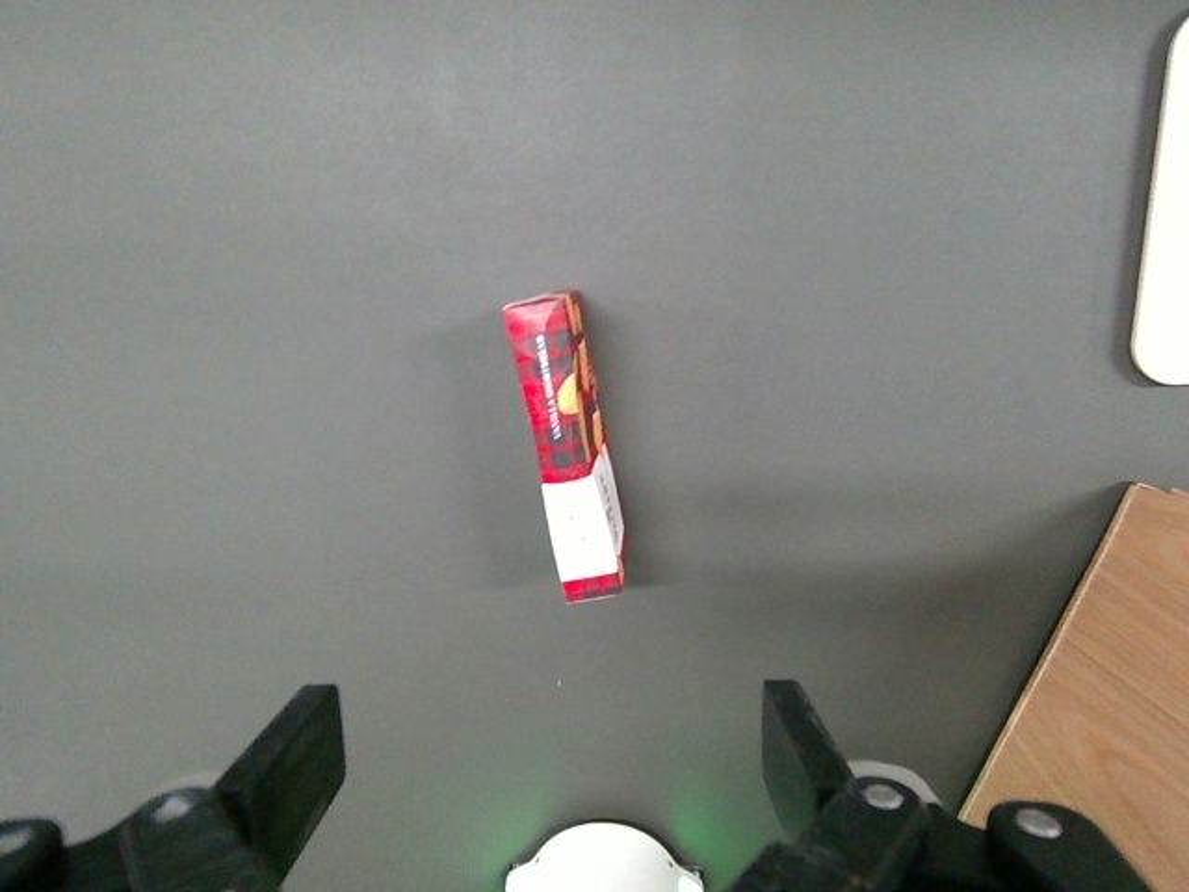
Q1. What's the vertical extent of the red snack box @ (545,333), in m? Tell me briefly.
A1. It stands 0.107 meters high.

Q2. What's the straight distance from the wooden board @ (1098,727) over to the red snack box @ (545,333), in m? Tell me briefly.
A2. ~0.484 meters

